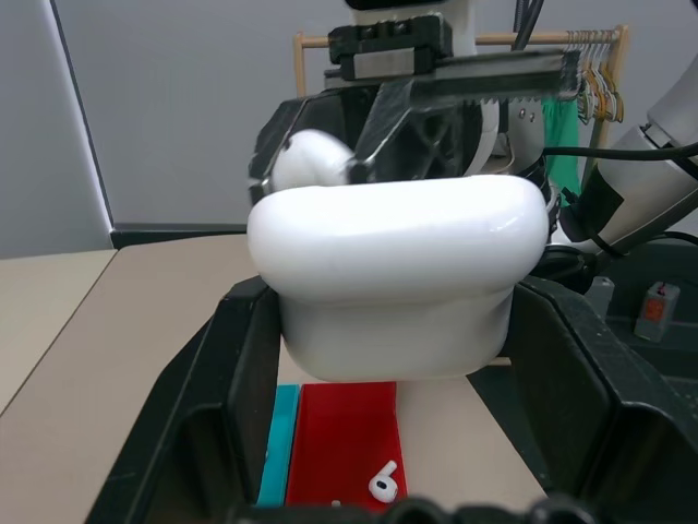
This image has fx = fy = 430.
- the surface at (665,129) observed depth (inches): 11.2
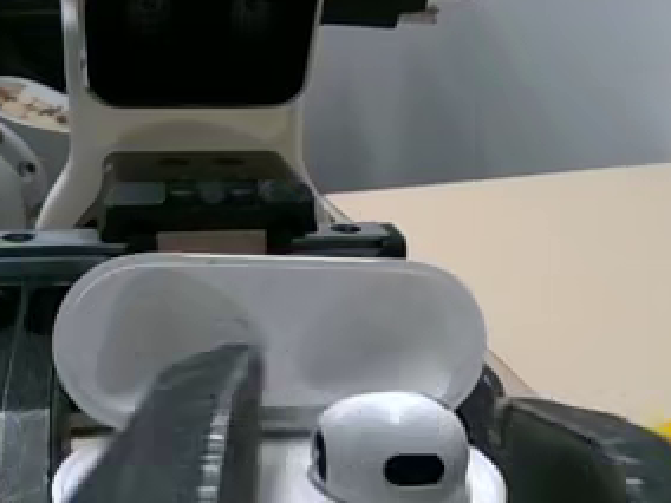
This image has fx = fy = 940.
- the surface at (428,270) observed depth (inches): 4.7
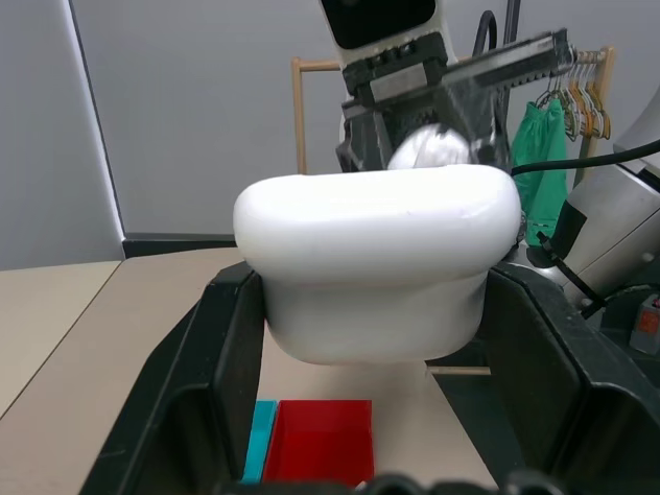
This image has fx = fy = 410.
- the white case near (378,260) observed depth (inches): 3.0
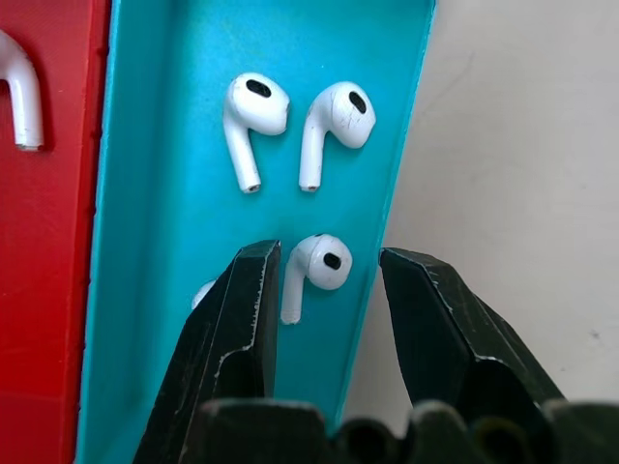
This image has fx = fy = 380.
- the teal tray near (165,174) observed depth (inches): 4.8
